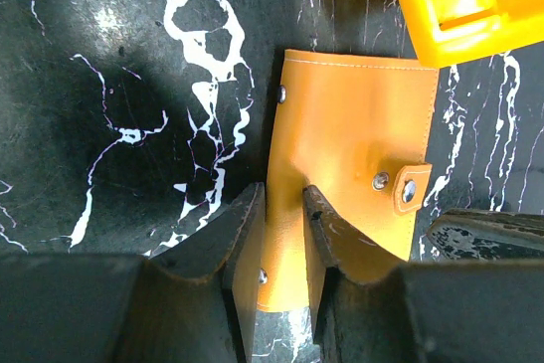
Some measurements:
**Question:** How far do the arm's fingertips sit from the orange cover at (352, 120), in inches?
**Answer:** around 1.5 inches

